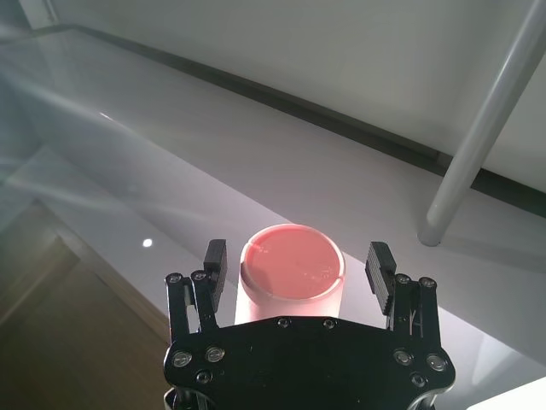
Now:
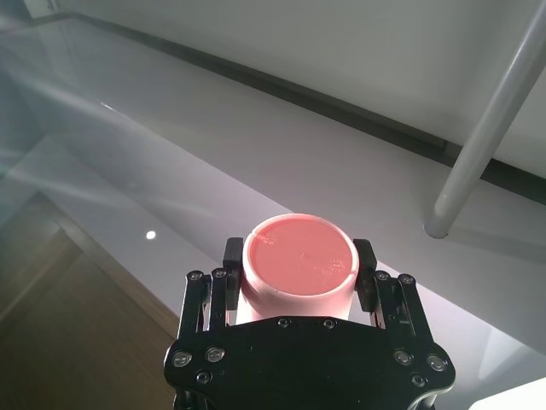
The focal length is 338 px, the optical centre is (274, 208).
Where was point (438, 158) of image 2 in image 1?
[430, 168]
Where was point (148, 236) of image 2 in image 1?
[145, 243]
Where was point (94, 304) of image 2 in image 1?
[91, 312]
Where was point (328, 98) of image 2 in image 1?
[324, 109]
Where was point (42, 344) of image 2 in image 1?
[38, 353]
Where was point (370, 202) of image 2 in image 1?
[365, 211]
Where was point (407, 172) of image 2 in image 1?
[401, 182]
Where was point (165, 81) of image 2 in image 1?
[163, 91]
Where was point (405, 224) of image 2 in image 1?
[399, 232]
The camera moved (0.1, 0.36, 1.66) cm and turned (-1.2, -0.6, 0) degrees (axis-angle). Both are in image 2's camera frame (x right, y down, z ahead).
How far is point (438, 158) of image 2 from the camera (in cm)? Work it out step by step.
Same point in image 1: (430, 168)
Lens distortion: small
Without the rotation = (430, 168) rotated by (1.2, 0.6, 0) degrees = (435, 161)
Disparity in x = 435 − 438 = -3 px, too small to triangulate
Depth ≈ 86.7 cm
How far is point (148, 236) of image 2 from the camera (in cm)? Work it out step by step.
Same point in image 1: (145, 243)
Lens distortion: small
Without the rotation = (145, 243) rotated by (1.2, 0.6, 0) degrees = (149, 236)
Disparity in x = 149 − 148 = 1 px, too small to triangulate
Depth ≈ 141.6 cm
